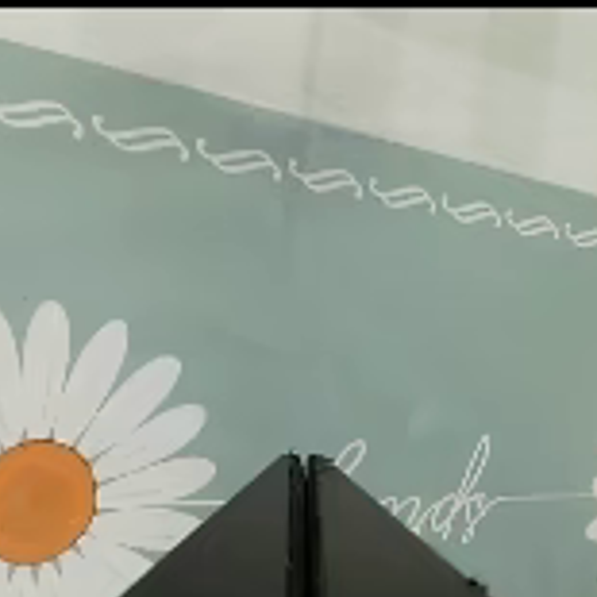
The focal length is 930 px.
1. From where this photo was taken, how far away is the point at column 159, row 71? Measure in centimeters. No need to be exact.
29 centimeters
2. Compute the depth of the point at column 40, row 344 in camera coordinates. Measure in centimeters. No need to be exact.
28 centimeters
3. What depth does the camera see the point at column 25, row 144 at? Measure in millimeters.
271 millimeters
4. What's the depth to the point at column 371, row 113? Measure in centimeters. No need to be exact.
34 centimeters
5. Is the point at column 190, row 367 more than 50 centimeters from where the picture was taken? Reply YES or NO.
NO
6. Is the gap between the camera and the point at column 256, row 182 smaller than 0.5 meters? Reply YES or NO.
YES
